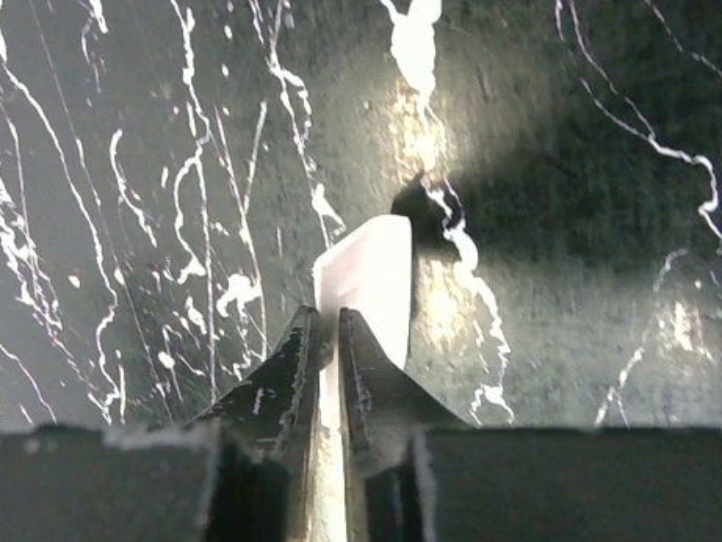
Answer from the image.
* **greater camera distance (pixel (655,32), pixel (71,102)):** pixel (71,102)
* **greater camera distance (pixel (232,268), pixel (5,232)):** pixel (5,232)
* **greater camera distance (pixel (151,162), pixel (588,140)):** pixel (151,162)
* **pixel (428,102) depth estimate (inches):** 5.7
